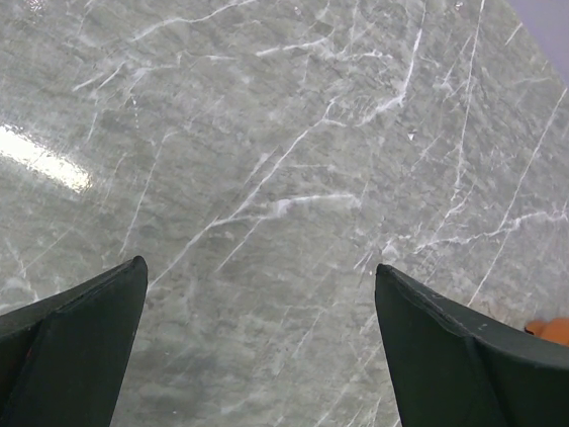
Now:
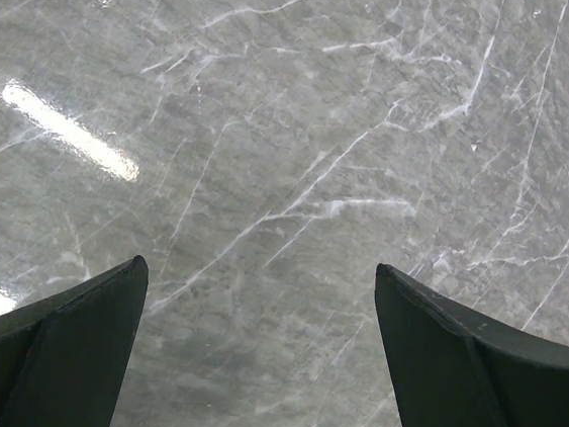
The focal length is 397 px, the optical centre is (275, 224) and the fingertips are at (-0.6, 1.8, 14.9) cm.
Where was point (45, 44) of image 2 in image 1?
out of view
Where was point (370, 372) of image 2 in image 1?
[330, 361]
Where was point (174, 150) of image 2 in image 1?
[114, 165]
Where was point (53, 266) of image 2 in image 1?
out of view
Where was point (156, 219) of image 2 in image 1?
[102, 235]
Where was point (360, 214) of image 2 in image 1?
[307, 210]
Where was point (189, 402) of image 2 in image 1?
[154, 411]
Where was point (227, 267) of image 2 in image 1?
[180, 275]
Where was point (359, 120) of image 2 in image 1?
[298, 120]
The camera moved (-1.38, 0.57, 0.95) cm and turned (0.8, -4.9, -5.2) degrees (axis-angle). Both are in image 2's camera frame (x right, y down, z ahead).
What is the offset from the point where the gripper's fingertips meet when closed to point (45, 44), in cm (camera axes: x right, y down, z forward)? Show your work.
In image 1: out of view, so can't triangulate
Estimated depth ≈ 23.9 cm
Right of the camera ≈ -14.0 cm
Down from the camera ≈ -11.0 cm
From the fingertips = (right, down, depth) - fingertips = (-14.0, -11.0, 23.9) - (-0.6, 1.8, 14.9) = (-13.4, -12.8, 9.0) cm
Between the fingers? no
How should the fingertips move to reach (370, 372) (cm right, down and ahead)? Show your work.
In image 1: (330, 361)
Lens distortion: small
Corrected for the turn = (330, 361) rotated by (-0.8, 4.9, 5.2) degrees = (352, 375)
Shift in x = 352 - 370 = -18 px
Pixels from centre = 352 - 275 = 77 px
Depth = (focal length * move right - pixels from centre * move ahead) / shift = (397 * (-1.38) - 77 * 0.95) / (-18) = (-547.86 - 73.15) / (-18) = -621.01 / (-18) = 34.5 cm
Right of the camera = (x - centre x) * depth / focal length = (370 - 275) * 34.5 / 397 = 8.3 cm
Down from the camera = (y - centre y) * depth / focal length = (372 - 224) * 34.5 / 397 = 12.9 cm
From the fingertips = (right, down, depth) - fingertips = (8.3, 12.9, 34.5) - (-0.6, 1.8, 14.9) = (8.9, 11.1, 19.6) cm
Between the fingers? no
